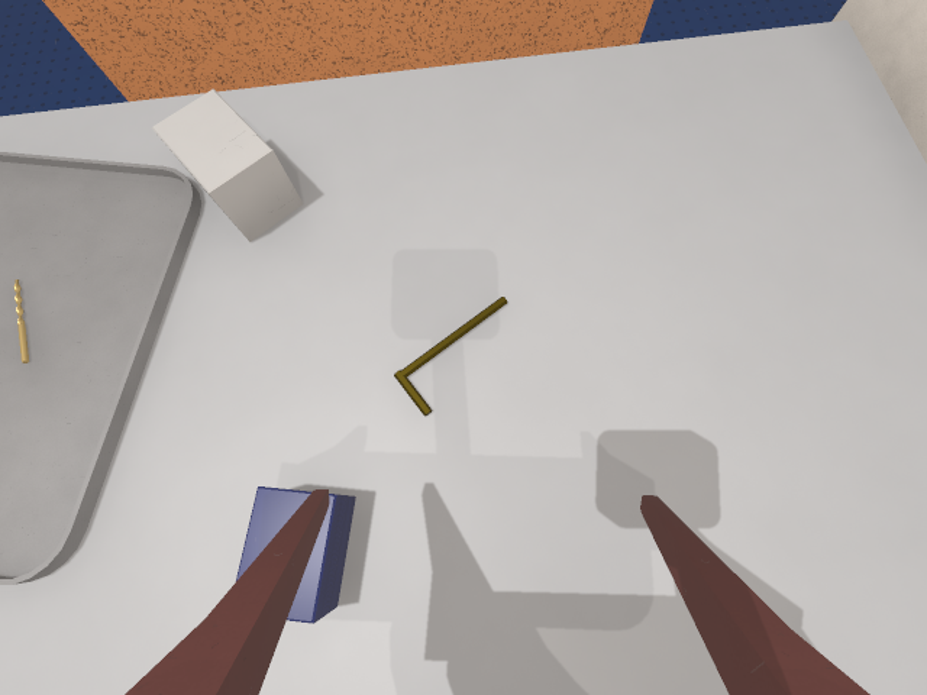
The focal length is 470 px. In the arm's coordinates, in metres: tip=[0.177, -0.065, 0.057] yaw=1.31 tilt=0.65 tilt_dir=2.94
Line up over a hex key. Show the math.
Hex key: pixel (436, 351)
Where the gripper would land if it went straight down: (482, 502)
Offset right in the picture: about -0.027 m
Offset up in the picture: about 0.081 m
Picture right, in the arm's axes = (cos(yaw), sin(yaw)) = (cos(1.31), sin(1.31)) = (0.258, 0.966)
Picture up, in the arm's axes = (-sin(yaw), cos(yaw)) = (-0.966, 0.258)
Move = offset right * picture right + offset up * picture up = -0.027 * (0.258, 0.966) + 0.081 * (-0.966, 0.258) = (-0.085, -0.005) m
New position = tip + move = (0.177, -0.065) + (-0.085, -0.005) = (0.092, -0.070) m
Distance to move = sqrt((-0.085)^2 + (-0.005)^2) = 0.085 m
Already lined up (within 0.02 m)? 0.085 >= 0.02, so no
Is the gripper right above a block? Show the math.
Block: pixel (325, 555)
Where the gripper would land if it went straight down: (482, 502)
Offset right in the picture: about -0.068 m
Offset up in the picture: about -0.023 m
Picture right, in the arm's axes = (cos(yaw), sin(yaw)) = (cos(1.31), sin(1.31)) = (0.258, 0.966)
Picture up, in the arm's axes = (-sin(yaw), cos(yaw)) = (-0.966, 0.258)
Move = offset right * picture right + offset up * picture up = -0.068 * (0.258, 0.966) + (-0.023) * (-0.966, 0.258) = (0.005, -0.072) m
New position = tip + move = (0.177, -0.065) + (0.005, -0.072) = (0.182, -0.137) m
Distance to move = sqrt(0.005^2 + (-0.072)^2) = 0.072 m
Lined up (within 0.02 m)? 0.072 >= 0.02, so no
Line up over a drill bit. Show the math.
Drill bit: pixel (21, 325)
Where the gripper would land if it went straight down: (482, 502)
Offset right in the picture: about -0.272 m
Offset up in the picture: about 0.094 m
Picture right, in the arm's axes = (cos(yaw), sin(yaw)) = (cos(1.31), sin(1.31)) = (0.258, 0.966)
Picture up, in the arm's axes = (-sin(yaw), cos(yaw)) = (-0.966, 0.258)
Move = offset right * picture right + offset up * picture up = -0.272 * (0.258, 0.966) + 0.094 * (-0.966, 0.258) = (-0.161, -0.238) m
New position = tip + move = (0.177, -0.065) + (-0.161, -0.238) = (0.016, -0.303) m
Distance to move = sqrt((-0.161)^2 + (-0.238)^2) = 0.287 m
Already lined up (within 0.02 m)? 0.287 >= 0.02, so no
